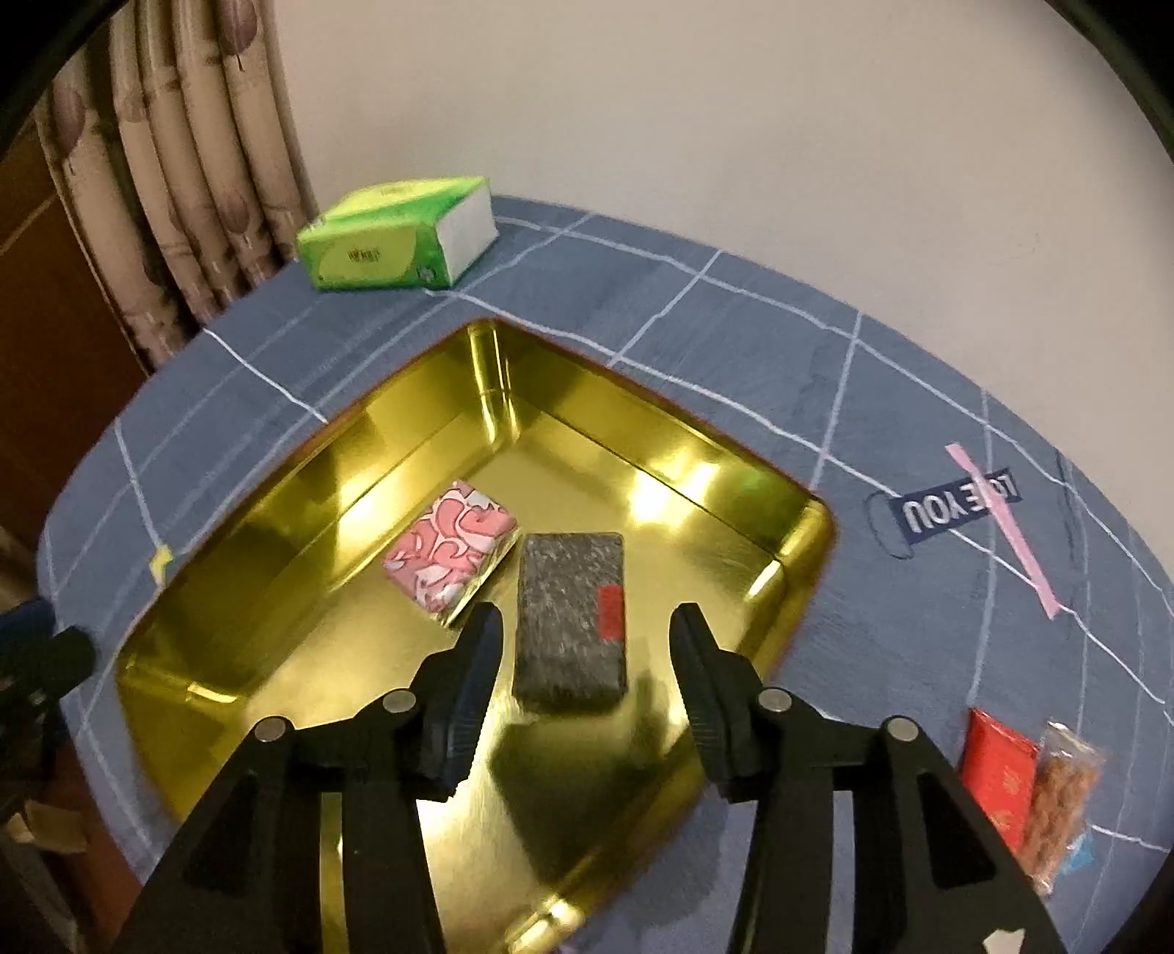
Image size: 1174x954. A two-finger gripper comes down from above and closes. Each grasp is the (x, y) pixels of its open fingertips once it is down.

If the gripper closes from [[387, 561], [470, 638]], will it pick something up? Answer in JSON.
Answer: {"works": true}

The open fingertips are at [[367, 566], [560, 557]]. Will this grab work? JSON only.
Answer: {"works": false, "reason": "blocked"}

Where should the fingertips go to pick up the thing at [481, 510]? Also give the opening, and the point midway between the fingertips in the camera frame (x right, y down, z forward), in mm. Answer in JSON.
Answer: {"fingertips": [[370, 622], [544, 500]], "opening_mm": 87, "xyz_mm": [-51, 25, 173]}

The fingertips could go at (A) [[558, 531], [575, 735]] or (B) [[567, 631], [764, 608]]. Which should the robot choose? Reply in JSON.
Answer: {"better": "A", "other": "finger_hits_object"}

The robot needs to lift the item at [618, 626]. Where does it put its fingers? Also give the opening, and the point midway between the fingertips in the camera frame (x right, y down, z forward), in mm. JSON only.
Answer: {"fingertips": [[495, 625], [649, 627]], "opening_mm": 56, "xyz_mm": [-5, 47, 159]}

